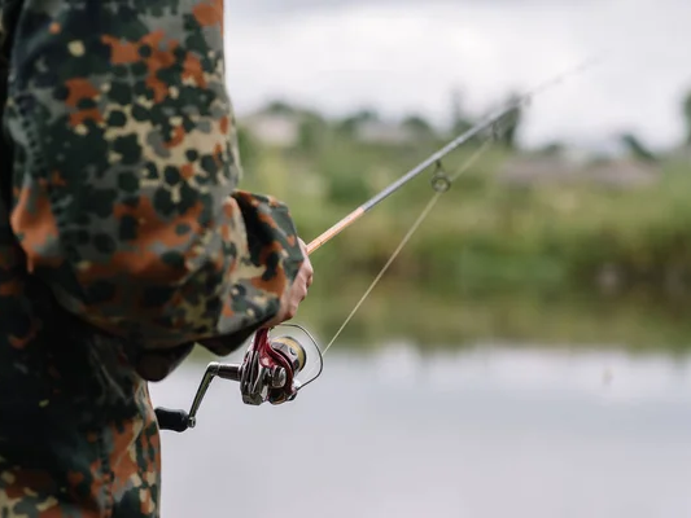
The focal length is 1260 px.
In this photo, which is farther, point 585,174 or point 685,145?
point 685,145

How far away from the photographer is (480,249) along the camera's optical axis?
18.8 metres

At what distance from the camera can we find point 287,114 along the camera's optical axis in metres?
42.5

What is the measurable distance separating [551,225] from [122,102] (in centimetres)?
1840

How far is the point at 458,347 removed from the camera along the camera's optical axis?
10.9m

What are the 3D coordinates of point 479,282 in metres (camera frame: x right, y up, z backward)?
(1.91, -0.34, -18.01)

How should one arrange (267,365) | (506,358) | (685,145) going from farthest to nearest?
(685,145) > (506,358) > (267,365)

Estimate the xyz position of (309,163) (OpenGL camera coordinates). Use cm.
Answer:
(-74, 194, -2551)

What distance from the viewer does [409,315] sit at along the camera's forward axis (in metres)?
13.4

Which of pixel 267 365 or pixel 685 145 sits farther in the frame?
pixel 685 145

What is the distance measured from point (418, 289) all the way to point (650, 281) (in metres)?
3.62

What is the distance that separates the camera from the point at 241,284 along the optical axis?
39.8 inches

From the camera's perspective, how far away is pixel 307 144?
2782 centimetres

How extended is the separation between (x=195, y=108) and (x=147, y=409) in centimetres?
26

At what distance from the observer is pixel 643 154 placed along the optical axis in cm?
2480

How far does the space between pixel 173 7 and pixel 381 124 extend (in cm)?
3475

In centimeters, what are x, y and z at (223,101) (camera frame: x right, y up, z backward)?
(-9, 12, -94)

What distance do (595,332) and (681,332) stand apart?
0.79 m

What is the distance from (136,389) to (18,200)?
0.65 ft

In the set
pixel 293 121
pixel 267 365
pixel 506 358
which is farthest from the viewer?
pixel 293 121

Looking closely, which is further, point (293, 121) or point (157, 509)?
point (293, 121)

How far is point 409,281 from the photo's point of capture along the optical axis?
17654 millimetres

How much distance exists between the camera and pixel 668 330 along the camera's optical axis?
1194 cm
